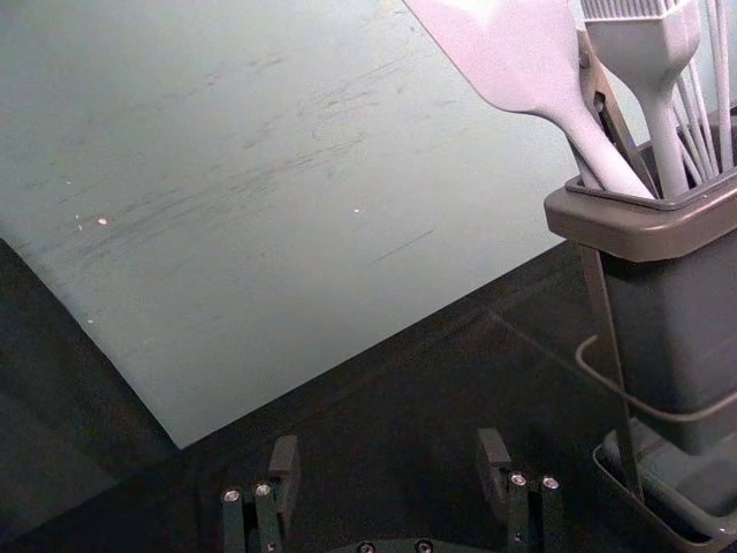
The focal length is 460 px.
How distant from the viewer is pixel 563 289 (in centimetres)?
40.7

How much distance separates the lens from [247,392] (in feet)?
2.417

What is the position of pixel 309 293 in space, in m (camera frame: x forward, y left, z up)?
(0.717, 0.096, -0.037)

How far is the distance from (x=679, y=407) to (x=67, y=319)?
645mm

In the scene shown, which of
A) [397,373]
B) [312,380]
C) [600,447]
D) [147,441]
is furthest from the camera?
[147,441]

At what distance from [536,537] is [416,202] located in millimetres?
617

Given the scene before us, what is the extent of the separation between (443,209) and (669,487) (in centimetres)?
56.3

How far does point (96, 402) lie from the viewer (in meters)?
0.596

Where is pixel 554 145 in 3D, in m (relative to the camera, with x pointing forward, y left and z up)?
(0.778, -0.317, 0.213)

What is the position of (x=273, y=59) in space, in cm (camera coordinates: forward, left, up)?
(59.5, 12.8, 27.7)

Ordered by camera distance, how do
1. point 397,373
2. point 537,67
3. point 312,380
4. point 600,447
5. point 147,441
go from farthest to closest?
point 147,441
point 312,380
point 397,373
point 600,447
point 537,67

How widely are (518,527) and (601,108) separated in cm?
15.6

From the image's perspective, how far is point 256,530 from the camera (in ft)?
0.480

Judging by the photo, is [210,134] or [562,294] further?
[210,134]

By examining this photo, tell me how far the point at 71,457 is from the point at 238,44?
57.2cm

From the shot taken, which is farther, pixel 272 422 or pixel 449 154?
pixel 449 154

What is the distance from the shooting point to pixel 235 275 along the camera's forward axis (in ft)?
2.194

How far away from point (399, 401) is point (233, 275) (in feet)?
1.287

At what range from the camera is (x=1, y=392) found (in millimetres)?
525

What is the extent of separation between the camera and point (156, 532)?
339 mm

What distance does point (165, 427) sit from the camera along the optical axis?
27.88 inches

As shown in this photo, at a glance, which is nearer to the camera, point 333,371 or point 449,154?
point 333,371

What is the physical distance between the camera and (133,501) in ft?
1.221
